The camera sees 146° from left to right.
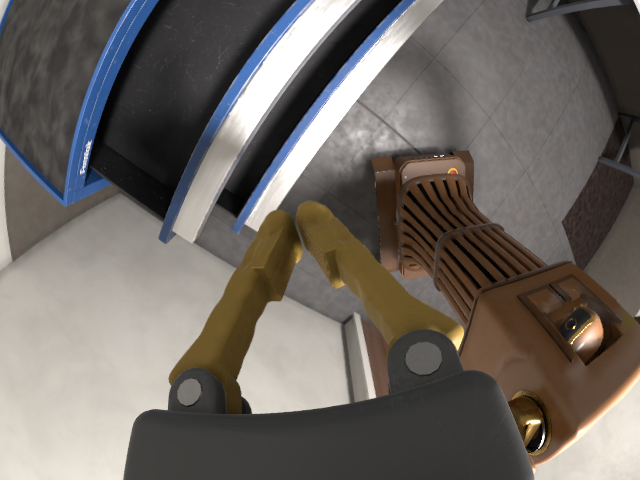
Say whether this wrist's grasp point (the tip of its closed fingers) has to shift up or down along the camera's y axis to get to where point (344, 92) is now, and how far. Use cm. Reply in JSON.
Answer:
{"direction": "up", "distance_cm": 21.6}

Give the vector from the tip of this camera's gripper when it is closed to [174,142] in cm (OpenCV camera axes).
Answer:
(-22.5, -15.1, 20.5)

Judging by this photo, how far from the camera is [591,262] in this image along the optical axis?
1.367 m

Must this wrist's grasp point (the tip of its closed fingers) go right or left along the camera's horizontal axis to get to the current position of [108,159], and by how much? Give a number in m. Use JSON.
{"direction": "left", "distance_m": 0.346}

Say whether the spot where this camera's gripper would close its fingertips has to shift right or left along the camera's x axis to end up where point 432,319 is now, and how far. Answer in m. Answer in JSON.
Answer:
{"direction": "right", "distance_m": 0.042}

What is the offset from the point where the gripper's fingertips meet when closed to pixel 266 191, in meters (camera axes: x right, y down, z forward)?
(-0.077, -0.073, 0.268)

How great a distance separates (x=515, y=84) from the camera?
83.4 centimetres

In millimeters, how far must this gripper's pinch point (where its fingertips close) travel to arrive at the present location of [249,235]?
1104

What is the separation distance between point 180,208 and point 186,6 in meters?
0.335

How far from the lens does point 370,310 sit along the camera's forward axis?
0.266ft

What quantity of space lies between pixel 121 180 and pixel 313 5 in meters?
0.355

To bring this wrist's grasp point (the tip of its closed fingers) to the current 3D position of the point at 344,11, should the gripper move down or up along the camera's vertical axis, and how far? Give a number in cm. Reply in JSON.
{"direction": "up", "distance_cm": 23.0}

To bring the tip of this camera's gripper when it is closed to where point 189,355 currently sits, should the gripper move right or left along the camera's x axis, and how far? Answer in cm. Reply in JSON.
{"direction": "left", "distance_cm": 3.2}

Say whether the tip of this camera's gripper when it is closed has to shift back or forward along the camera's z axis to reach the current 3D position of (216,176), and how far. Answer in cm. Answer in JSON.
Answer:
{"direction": "forward", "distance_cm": 12.8}

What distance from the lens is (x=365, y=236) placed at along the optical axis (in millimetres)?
1206

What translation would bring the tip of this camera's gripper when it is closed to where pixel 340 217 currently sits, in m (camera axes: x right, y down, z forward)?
(0.106, -0.097, 1.023)

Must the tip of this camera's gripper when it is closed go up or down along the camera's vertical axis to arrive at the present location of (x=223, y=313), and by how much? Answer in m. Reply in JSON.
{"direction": "down", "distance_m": 0.033}

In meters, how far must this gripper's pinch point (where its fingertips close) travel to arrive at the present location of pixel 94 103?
0.307

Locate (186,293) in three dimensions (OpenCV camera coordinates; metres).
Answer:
(-0.556, 0.223, 0.932)

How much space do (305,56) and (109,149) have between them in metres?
0.384
